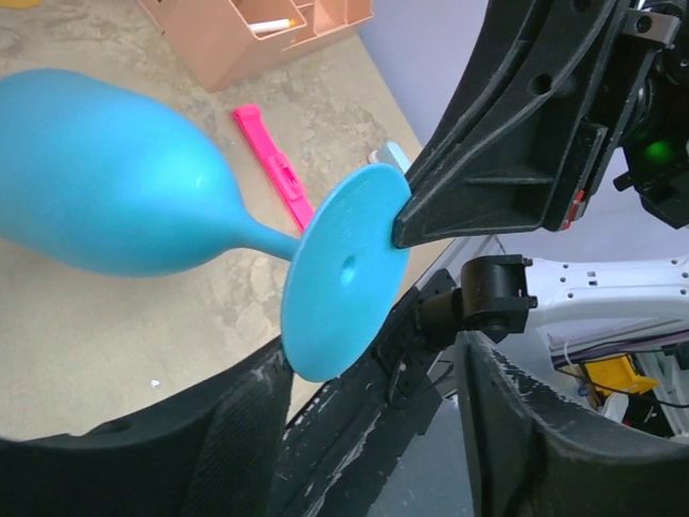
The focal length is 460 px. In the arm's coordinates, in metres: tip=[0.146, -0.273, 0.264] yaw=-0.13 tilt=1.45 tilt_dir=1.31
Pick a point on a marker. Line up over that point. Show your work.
Marker: pixel (264, 27)
Where the gripper would land: (343, 356)
Offset right in the image: about -0.007 m
Offset up in the image: about 0.350 m
Image right, in the arm's axes = (cos(yaw), sin(yaw)) = (cos(-0.13), sin(-0.13)) = (0.992, -0.130)
Image up, in the arm's axes = (-sin(yaw), cos(yaw)) = (0.130, 0.992)
Move = offset right * image right + offset up * image up = -0.007 * (0.992, -0.130) + 0.350 * (0.130, 0.992) = (0.039, 0.348) m
Goal = tip + move = (0.146, -0.273) + (0.039, 0.348) = (0.185, 0.075) m
Length of the move = sqrt(0.039^2 + 0.348^2) = 0.350 m
Already lined up (within 0.02 m)? 0.350 >= 0.02, so no
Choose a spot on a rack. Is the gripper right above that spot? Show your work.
Rack: pixel (226, 54)
Where the gripper would land: (343, 356)
Offset right in the image: about -0.022 m
Offset up in the image: about 0.324 m
Image right, in the arm's axes = (cos(yaw), sin(yaw)) = (cos(-0.13), sin(-0.13)) = (0.992, -0.130)
Image up, in the arm's axes = (-sin(yaw), cos(yaw)) = (0.130, 0.992)
Move = offset right * image right + offset up * image up = -0.022 * (0.992, -0.130) + 0.324 * (0.130, 0.992) = (0.020, 0.324) m
Goal = tip + move = (0.146, -0.273) + (0.020, 0.324) = (0.166, 0.051) m
Length of the move = sqrt(0.020^2 + 0.324^2) = 0.325 m
Lined up (within 0.02 m)? 0.325 >= 0.02, so no
